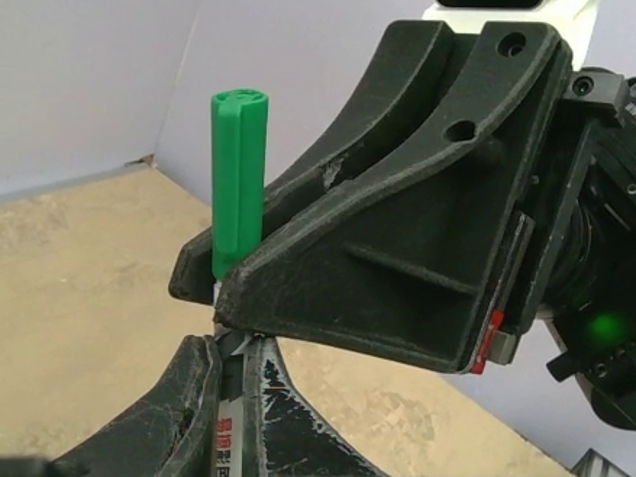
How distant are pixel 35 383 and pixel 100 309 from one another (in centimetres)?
12.2

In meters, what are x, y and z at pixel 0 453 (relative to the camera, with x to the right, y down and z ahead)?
(-0.245, 0.166, 0.460)

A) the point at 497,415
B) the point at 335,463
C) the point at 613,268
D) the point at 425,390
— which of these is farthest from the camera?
the point at 497,415

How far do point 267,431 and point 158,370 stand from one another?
542 mm

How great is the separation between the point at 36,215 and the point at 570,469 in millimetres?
715

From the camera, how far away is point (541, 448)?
79.6cm

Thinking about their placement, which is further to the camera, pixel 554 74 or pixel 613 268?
pixel 613 268

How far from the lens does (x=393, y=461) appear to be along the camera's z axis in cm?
63.0

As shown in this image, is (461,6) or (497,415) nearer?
(461,6)

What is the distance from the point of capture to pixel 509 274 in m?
0.18

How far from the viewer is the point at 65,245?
2.280 feet

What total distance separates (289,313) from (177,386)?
0.147 ft

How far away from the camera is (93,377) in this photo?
557mm

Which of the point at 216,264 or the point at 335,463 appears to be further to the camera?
the point at 216,264

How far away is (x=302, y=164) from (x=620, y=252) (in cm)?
15.0

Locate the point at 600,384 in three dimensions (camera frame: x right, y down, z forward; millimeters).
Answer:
(119, 62, 273)

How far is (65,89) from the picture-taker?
2.446ft

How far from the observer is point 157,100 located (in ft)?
2.97

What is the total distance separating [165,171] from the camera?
0.96m

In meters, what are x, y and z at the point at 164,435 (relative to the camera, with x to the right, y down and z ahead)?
(-0.021, 0.027, 0.083)

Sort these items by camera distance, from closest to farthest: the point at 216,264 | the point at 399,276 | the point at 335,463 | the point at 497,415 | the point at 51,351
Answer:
the point at 335,463
the point at 216,264
the point at 399,276
the point at 51,351
the point at 497,415

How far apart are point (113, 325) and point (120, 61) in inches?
14.47

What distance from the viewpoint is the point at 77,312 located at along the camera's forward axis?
0.62m
